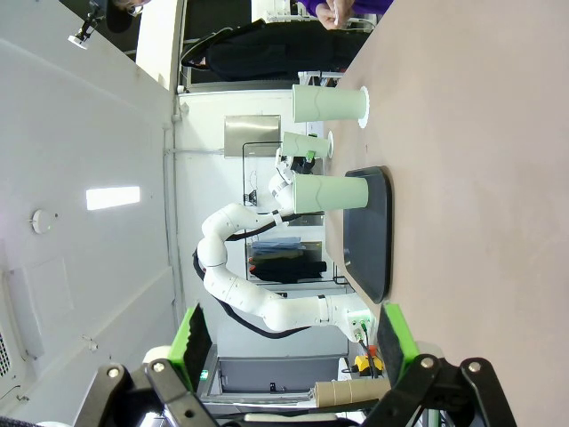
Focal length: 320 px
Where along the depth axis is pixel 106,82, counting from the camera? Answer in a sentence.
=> The z-distance from the camera to pixel 106,82 is 232 cm.
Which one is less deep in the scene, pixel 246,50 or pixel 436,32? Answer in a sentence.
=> Depth-wise, of pixel 246,50 and pixel 436,32, the nearer is pixel 436,32.
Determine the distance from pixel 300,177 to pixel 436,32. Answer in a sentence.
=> Pixel 300,177 and pixel 436,32 are 40 cm apart.
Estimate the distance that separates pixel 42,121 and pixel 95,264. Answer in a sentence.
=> Pixel 95,264 lies at a distance from pixel 42,121 of about 129 cm.
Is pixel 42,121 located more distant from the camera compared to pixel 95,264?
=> Nope
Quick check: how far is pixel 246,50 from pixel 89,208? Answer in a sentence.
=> Pixel 246,50 and pixel 89,208 sit about 177 cm from each other.
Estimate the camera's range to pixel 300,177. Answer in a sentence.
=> In camera coordinates, pixel 300,177 has a depth of 66 cm.
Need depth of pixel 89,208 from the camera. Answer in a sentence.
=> The range from the camera to pixel 89,208 is 232 cm.
